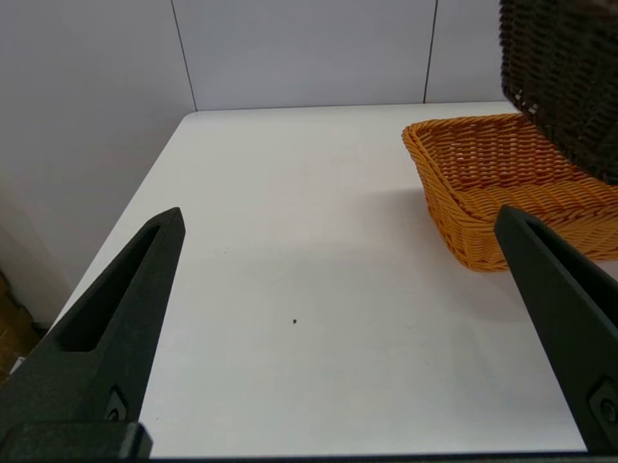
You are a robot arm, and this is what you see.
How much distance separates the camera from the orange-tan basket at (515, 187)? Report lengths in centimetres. 49 cm
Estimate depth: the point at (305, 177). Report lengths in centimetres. 54 cm
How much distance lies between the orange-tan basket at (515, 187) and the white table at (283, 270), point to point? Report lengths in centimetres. 29 cm
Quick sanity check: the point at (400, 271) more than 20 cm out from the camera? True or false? true
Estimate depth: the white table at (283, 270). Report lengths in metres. 0.41 m
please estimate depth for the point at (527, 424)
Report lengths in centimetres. 29 cm
